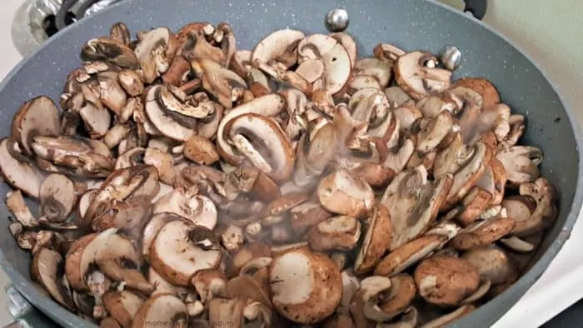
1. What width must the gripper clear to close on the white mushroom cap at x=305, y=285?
That'd be about 0.039 m.
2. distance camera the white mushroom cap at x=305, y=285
0.527 m or so.
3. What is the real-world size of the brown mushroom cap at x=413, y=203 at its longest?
Somewhere around 0.048 m.
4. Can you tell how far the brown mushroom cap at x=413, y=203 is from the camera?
It's about 0.585 m away.
